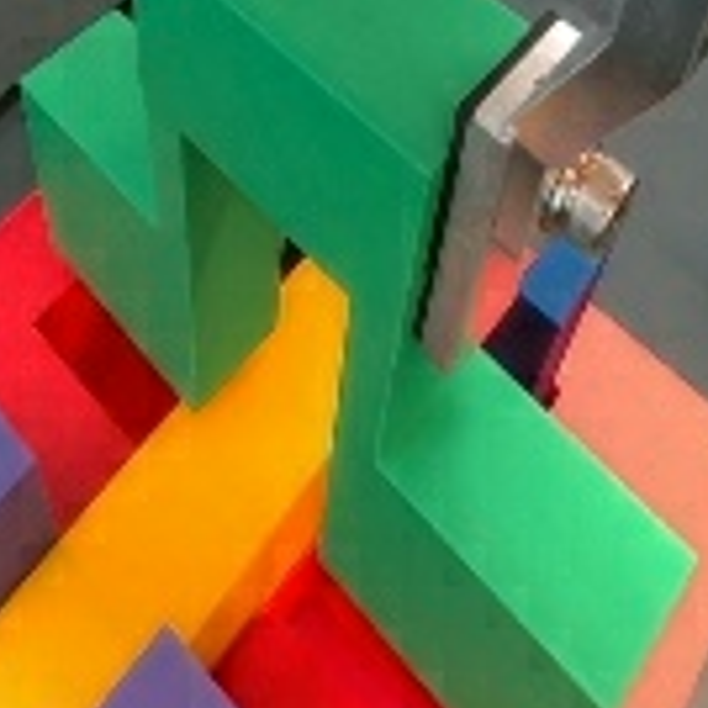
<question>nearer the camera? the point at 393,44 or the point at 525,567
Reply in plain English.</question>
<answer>The point at 393,44 is closer.</answer>
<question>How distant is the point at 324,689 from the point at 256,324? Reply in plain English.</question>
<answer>It comes to 7.3 centimetres.</answer>
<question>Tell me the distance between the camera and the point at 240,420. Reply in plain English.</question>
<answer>Looks like 21.5 centimetres.</answer>
